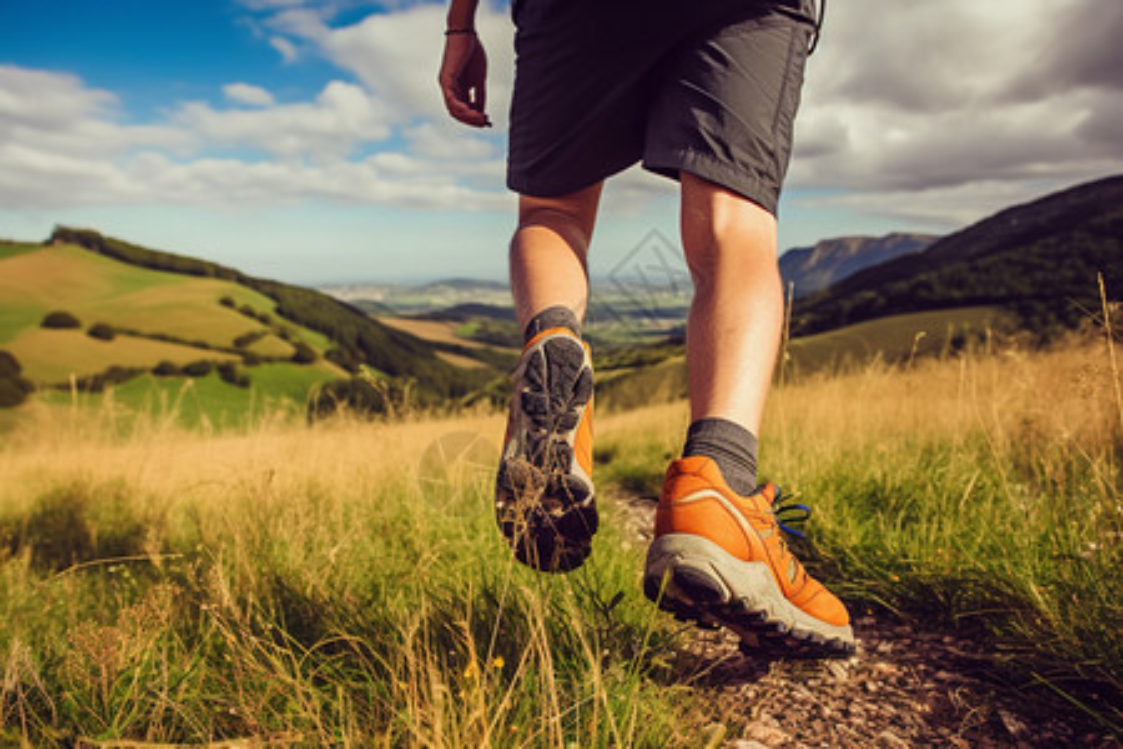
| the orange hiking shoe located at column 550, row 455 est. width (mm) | 96 |
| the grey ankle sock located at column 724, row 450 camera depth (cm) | 85.9 |
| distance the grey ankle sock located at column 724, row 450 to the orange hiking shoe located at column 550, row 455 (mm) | 191 |
